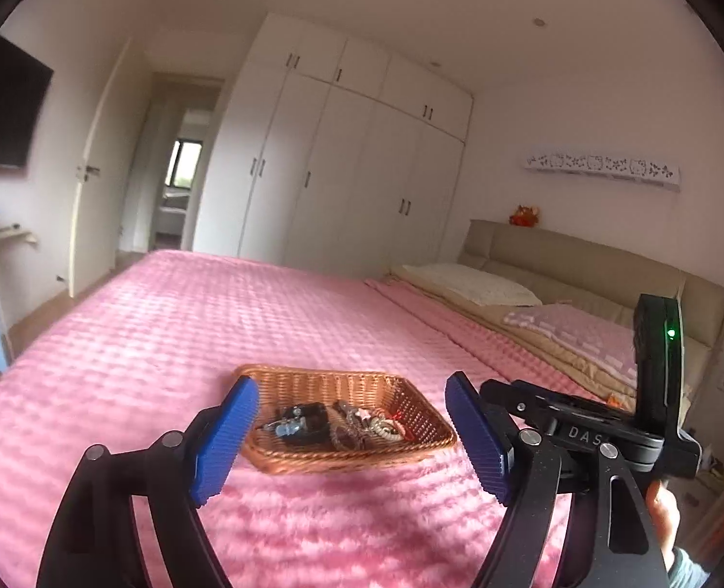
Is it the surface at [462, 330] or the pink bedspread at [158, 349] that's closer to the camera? the pink bedspread at [158, 349]
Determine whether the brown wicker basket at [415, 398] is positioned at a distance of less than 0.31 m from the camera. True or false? false
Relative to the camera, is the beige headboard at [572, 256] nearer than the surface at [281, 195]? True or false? true
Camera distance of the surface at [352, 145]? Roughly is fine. roughly 2.1 m
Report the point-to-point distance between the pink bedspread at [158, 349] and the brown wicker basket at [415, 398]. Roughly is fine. roughly 0.5 m
